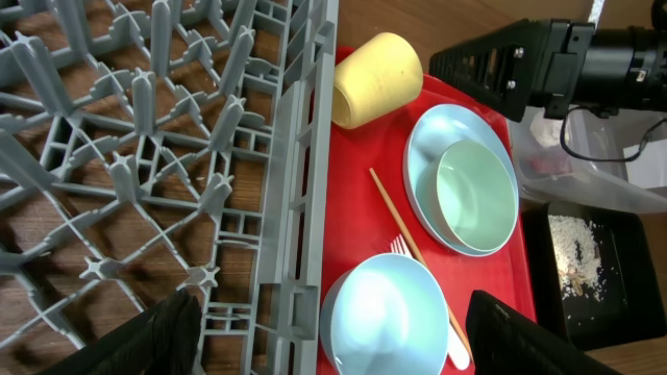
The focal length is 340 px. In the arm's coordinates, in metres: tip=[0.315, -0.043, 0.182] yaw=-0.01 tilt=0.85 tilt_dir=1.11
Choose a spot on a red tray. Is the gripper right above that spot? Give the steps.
Red tray: pixel (369, 146)
Spot straight below the gripper: (218, 294)
Error right in the image ~ 0.141 m
Error up in the image ~ 0.154 m
Image right, in the arm's axes = (cos(yaw), sin(yaw)) = (cos(-0.01), sin(-0.01)) = (1.000, -0.010)
Image up, in the arm's axes = (-sin(yaw), cos(yaw)) = (0.010, 1.000)
Move = error right * image right + error up * image up = 0.141 * (1.000, -0.010) + 0.154 * (0.010, 1.000) = (0.143, 0.153) m
Goal = tip + move = (0.315, -0.043) + (0.143, 0.153) = (0.458, 0.110) m
Length of the move = sqrt(0.143**2 + 0.153**2) = 0.209 m
Lined up (within 0.02 m)? 0.209 >= 0.02, so no
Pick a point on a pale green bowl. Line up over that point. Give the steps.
Pale green bowl: pixel (466, 199)
Spot straight below the gripper: (218, 294)
Error right in the image ~ 0.280 m
Error up in the image ~ 0.113 m
Image right, in the arm's axes = (cos(yaw), sin(yaw)) = (cos(-0.01), sin(-0.01)) = (1.000, -0.010)
Image up, in the arm's axes = (-sin(yaw), cos(yaw)) = (0.010, 1.000)
Move = error right * image right + error up * image up = 0.280 * (1.000, -0.010) + 0.113 * (0.010, 1.000) = (0.281, 0.110) m
Goal = tip + move = (0.315, -0.043) + (0.281, 0.110) = (0.596, 0.067) m
Length of the move = sqrt(0.281**2 + 0.110**2) = 0.302 m
Lined up already (within 0.02 m)? 0.302 >= 0.02, so no
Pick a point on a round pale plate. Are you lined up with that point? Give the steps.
Round pale plate: pixel (450, 124)
Spot straight below the gripper: (218, 294)
Error right in the image ~ 0.262 m
Error up in the image ~ 0.208 m
Image right, in the arm's axes = (cos(yaw), sin(yaw)) = (cos(-0.01), sin(-0.01)) = (1.000, -0.010)
Image up, in the arm's axes = (-sin(yaw), cos(yaw)) = (0.010, 1.000)
Move = error right * image right + error up * image up = 0.262 * (1.000, -0.010) + 0.208 * (0.010, 1.000) = (0.264, 0.205) m
Goal = tip + move = (0.315, -0.043) + (0.264, 0.205) = (0.579, 0.162) m
Length of the move = sqrt(0.264**2 + 0.205**2) = 0.334 m
Lined up (within 0.02 m)? 0.334 >= 0.02, so no
